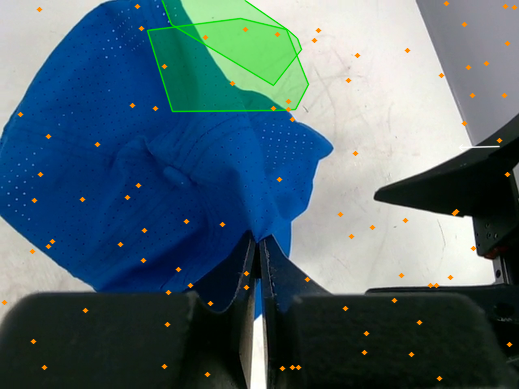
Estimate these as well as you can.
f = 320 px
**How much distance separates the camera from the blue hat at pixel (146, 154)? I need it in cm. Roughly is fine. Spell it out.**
eighteen centimetres

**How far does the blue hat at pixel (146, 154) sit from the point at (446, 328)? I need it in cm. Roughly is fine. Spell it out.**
eighteen centimetres

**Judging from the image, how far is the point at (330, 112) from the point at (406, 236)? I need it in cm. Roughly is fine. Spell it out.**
twenty-four centimetres

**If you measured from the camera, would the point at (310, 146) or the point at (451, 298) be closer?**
the point at (451, 298)

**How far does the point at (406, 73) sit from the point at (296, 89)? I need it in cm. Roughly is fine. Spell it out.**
twenty-two centimetres

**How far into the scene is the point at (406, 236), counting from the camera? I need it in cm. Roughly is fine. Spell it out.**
fifty-three centimetres

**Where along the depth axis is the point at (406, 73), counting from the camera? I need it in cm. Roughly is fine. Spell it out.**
fifty-six centimetres

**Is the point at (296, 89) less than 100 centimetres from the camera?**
yes

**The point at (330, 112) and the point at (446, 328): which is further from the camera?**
the point at (330, 112)

